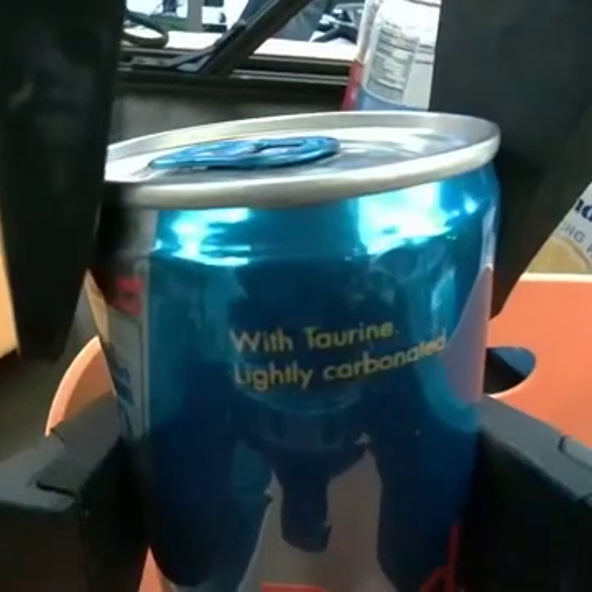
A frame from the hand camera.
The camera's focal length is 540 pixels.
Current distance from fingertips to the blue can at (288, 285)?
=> 5.8 centimeters
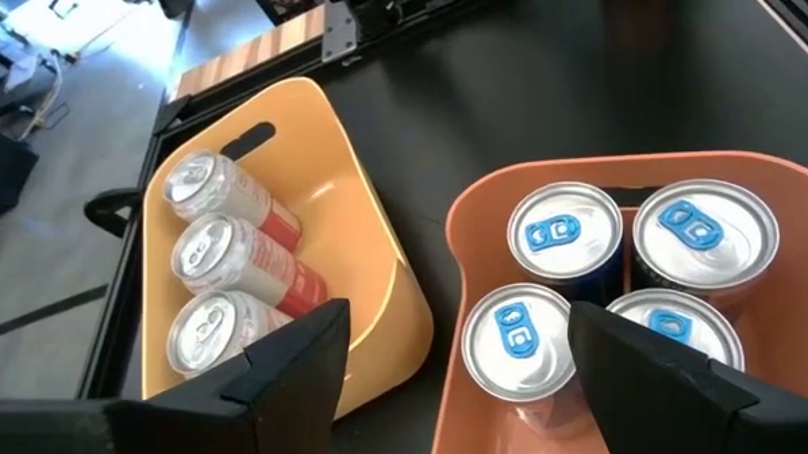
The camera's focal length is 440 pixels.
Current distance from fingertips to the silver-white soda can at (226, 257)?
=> 24.6 centimeters
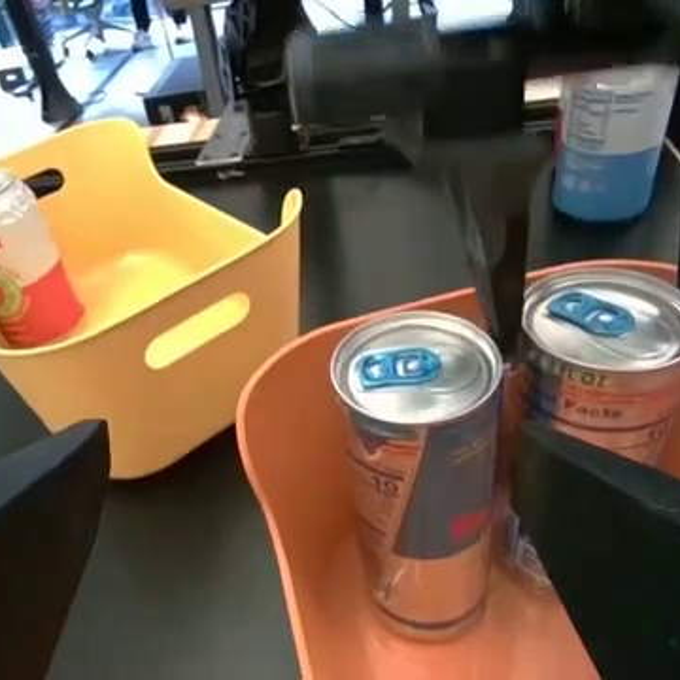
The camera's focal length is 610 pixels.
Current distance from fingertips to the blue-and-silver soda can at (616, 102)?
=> 43.8 centimeters
